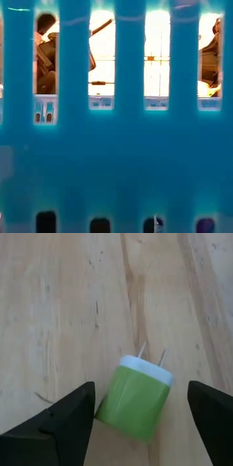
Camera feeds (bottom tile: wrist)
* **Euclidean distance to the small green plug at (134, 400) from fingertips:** 0.7 in
